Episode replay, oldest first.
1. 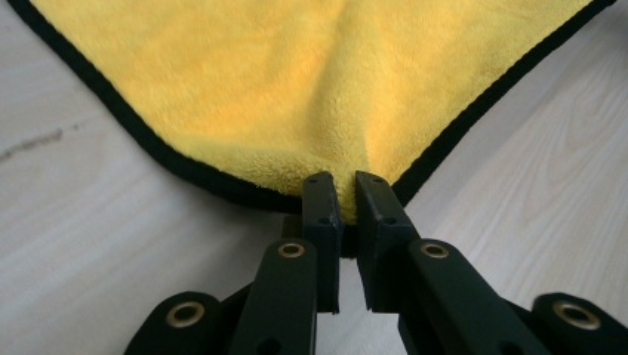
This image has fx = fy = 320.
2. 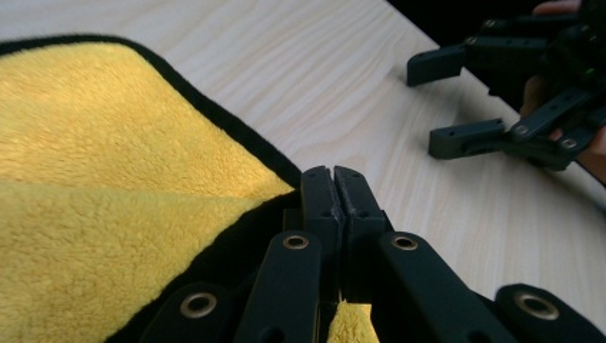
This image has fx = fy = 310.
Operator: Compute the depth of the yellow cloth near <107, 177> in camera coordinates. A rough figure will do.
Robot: About 10 centimetres.
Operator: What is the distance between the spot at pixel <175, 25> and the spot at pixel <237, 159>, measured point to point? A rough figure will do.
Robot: About 9 centimetres.
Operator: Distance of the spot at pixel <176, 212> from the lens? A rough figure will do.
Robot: About 9 centimetres.
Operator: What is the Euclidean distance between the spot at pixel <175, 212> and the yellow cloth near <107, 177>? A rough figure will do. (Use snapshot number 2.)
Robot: About 3 centimetres.
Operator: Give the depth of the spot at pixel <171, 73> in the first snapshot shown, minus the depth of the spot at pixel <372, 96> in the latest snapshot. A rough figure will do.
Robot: -3 centimetres.
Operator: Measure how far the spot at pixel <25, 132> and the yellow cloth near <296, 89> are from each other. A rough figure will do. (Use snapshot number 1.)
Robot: About 13 centimetres.
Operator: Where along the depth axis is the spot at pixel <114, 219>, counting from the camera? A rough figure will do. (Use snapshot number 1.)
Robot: About 14 centimetres.
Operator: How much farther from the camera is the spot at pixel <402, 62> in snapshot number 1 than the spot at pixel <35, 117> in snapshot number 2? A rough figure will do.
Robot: 10 centimetres.
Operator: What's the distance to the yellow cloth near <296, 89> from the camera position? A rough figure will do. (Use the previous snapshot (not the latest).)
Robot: About 18 centimetres.
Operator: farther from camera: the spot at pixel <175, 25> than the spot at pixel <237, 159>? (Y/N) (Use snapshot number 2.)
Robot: Y.
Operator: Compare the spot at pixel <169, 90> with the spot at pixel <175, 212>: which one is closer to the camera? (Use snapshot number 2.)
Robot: The spot at pixel <175, 212>.
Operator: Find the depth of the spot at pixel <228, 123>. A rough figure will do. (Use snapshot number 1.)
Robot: About 17 centimetres.
